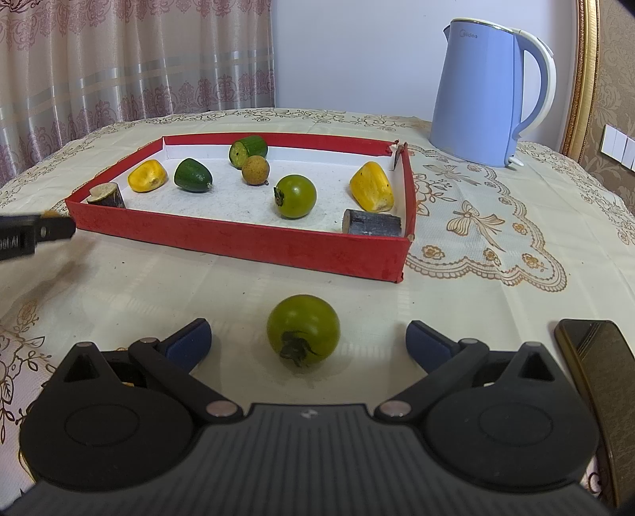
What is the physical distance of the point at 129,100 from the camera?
2.695ft

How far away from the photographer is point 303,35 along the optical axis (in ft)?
3.428

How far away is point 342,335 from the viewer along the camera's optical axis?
154 mm

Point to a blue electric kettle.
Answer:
(478,93)

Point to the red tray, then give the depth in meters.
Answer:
(237, 237), 0.188 meters

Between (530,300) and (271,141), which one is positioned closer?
(530,300)

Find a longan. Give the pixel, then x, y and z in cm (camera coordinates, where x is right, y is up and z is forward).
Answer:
[254,170], at (-5.2, 7.8, 27.6)

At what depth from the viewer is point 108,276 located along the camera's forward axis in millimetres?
187

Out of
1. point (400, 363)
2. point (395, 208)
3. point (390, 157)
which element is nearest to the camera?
point (400, 363)

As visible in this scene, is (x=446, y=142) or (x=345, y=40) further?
(x=345, y=40)

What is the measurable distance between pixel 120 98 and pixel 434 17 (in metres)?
1.174

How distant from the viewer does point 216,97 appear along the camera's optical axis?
1.103m

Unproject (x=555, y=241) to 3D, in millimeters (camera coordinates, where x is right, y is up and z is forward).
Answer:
(253, 10, 224)

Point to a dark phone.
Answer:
(599, 364)

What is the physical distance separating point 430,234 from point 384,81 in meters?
1.056

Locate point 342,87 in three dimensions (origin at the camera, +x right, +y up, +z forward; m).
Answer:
(0.146, 0.695, 1.117)

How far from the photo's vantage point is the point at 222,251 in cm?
20.2

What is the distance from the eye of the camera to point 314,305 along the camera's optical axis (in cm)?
13.3

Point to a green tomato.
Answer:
(303, 329)

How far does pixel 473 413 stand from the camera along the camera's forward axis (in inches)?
1.91

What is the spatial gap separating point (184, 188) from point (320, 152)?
157 millimetres

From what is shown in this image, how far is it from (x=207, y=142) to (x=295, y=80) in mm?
1060
